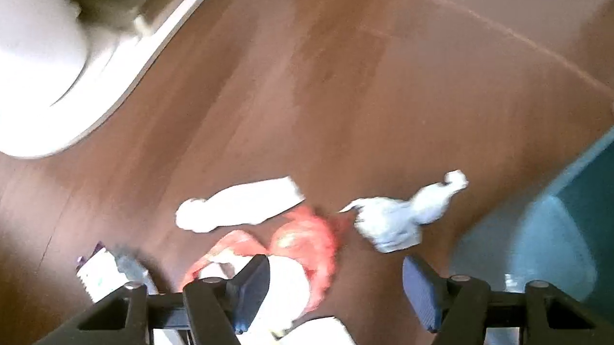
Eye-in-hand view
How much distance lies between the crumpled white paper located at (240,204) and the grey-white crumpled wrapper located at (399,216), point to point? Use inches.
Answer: roughly 7.8 inches
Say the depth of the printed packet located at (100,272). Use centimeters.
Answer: roughly 33.4 centimeters
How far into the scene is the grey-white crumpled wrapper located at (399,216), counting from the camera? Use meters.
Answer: roughly 0.446 meters
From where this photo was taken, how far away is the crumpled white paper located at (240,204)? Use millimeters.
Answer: roughly 432 millimeters
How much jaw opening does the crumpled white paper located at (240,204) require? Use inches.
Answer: roughly 2.0 inches
